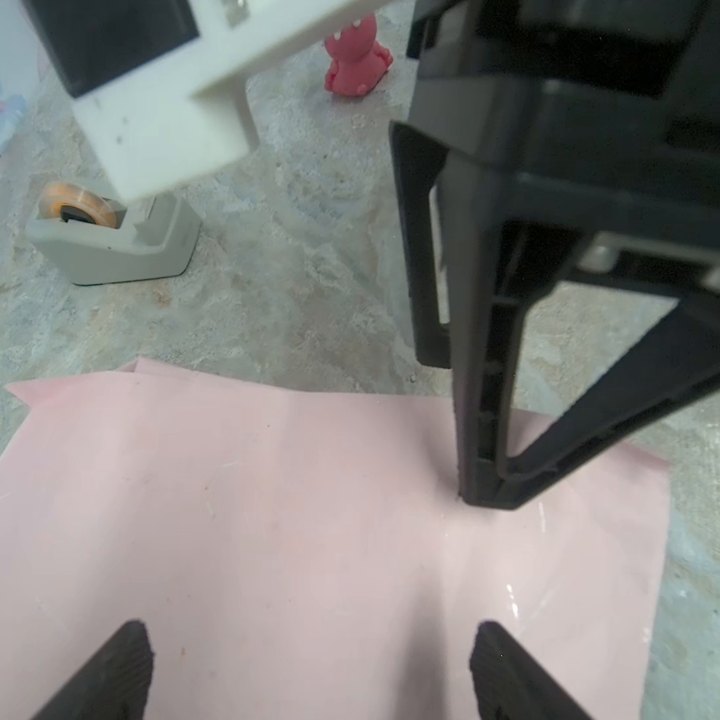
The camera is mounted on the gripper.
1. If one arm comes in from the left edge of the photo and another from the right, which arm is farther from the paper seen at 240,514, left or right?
right
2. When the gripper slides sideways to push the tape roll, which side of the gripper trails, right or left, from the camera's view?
right
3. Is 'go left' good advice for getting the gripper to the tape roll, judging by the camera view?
yes
